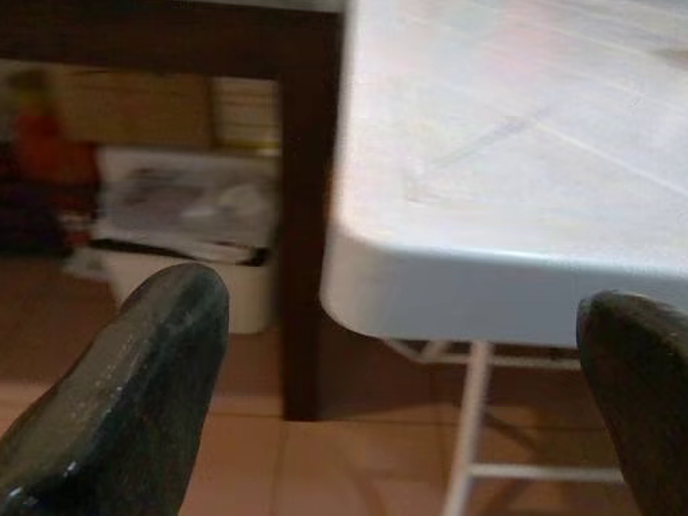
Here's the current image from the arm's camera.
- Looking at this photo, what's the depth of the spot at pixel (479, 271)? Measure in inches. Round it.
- Estimated at 7 in.
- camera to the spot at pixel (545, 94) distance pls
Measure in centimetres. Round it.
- I'd estimate 34 cm.
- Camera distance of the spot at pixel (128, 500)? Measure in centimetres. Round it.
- Its depth is about 6 cm.
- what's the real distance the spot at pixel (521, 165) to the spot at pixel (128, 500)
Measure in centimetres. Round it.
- approx 23 cm
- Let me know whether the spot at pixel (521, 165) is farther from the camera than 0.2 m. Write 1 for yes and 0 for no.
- 1
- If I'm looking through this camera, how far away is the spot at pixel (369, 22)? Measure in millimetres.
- Looks like 456 mm.
